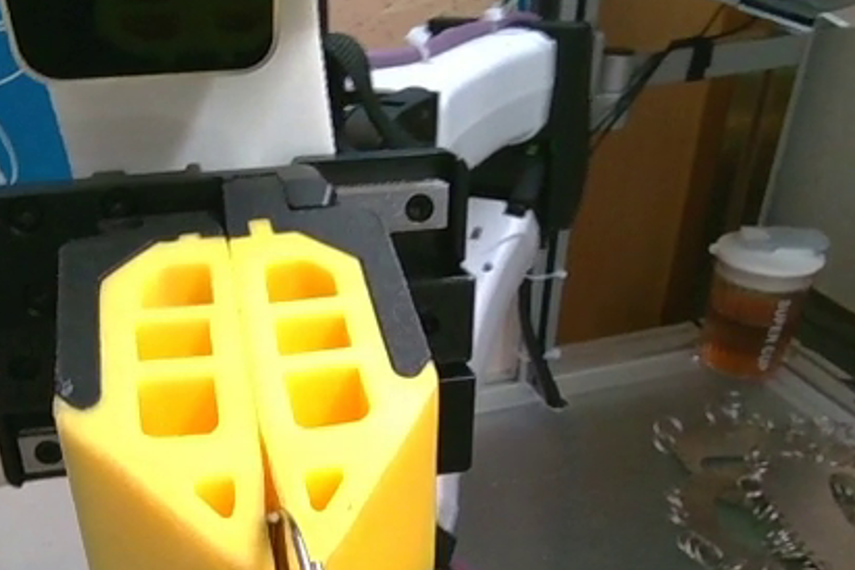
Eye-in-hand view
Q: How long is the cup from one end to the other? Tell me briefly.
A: 14.9 cm end to end.
